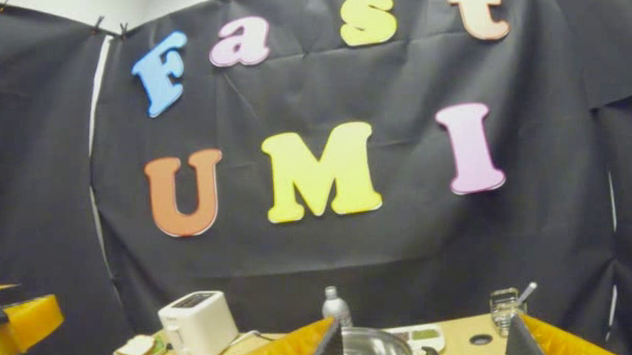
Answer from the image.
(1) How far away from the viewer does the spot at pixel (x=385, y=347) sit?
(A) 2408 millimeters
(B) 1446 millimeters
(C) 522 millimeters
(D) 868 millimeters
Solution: (C)
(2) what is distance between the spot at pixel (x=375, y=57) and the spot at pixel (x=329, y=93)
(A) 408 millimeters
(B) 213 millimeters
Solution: (B)
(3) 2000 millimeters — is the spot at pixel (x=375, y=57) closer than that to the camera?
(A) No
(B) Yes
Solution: (B)
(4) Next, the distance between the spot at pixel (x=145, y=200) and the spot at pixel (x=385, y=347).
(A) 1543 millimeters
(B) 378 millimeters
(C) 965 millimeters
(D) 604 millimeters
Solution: (C)
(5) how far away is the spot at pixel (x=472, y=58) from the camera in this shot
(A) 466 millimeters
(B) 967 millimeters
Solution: (B)
